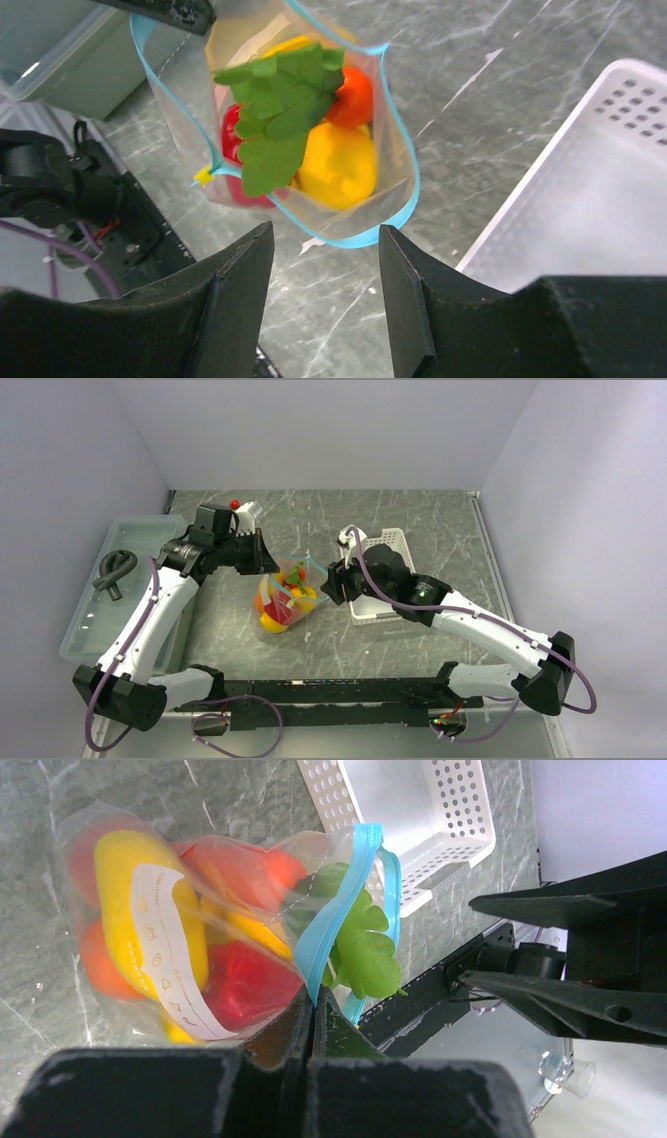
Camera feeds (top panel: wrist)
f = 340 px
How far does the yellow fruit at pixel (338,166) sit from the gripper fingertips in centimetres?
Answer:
~12.9 cm
